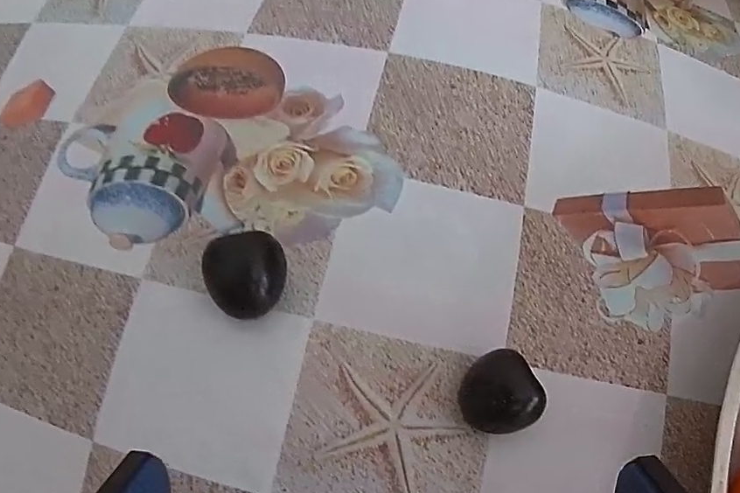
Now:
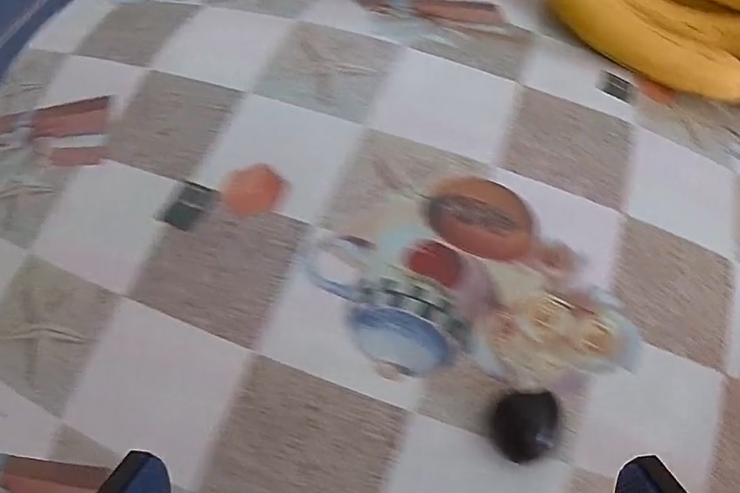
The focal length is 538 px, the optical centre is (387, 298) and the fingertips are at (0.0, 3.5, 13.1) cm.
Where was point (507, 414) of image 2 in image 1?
[215, 262]
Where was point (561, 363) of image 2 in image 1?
[300, 209]
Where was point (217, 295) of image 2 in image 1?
out of view
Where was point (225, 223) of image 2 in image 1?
[1, 138]
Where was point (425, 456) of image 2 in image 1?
[152, 321]
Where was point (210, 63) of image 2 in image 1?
[7, 6]
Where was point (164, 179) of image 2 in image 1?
out of view
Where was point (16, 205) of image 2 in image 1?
out of view
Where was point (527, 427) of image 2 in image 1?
[244, 276]
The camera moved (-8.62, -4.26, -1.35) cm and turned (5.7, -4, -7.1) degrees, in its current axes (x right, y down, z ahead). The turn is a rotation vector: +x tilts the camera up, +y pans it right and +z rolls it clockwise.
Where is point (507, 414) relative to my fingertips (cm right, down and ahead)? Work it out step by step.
Same point in image 1: (215, 262)
Lens distortion: small
Corrected for the turn = (215, 262) rotated by (-5.7, 4, 7.1) degrees = (258, 297)
Disparity in x = 258 - 507 = -249 px
Pixels from centre = 258 - 387 = -129 px
Depth = (focal length * move right - pixels from centre * move ahead) / disparity = (538 * (-8.62) - (-129) * (-1.35)) / (-249) = (-4637.56 - 174.15) / (-249) = -4811.71 / (-249) = 19.3 cm
Right of the camera: about 4.4 cm
Down from the camera: about 4.3 cm
From the fingertips = (right, down, depth) - fingertips = (4.4, 4.3, 19.3) - (0.0, 3.5, 13.1) = (4.4, 0.8, 6.2) cm
Between the fingers? no
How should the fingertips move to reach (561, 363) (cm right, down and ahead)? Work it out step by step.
Same point in image 1: (300, 209)
Lens distortion: small
Corrected for the turn = (300, 209) rotated by (-5.7, 4, 7.1) degrees = (347, 256)
Disparity in x = 347 - 561 = -214 px
Pixels from centre = 347 - 387 = -40 px
Depth = (focal length * move right - pixels from centre * move ahead) / disparity = (538 * (-8.62) - (-40) * (-1.35)) / (-214) = (-4637.56 - 54) / (-214) = -4691.56 / (-214) = 21.9 cm
Right of the camera: about 7.3 cm
Down from the camera: about 2.7 cm
From the fingertips = (right, down, depth) - fingertips = (7.3, 2.7, 21.9) - (0.0, 3.5, 13.1) = (7.3, -0.8, 8.8) cm
Between the fingers? no
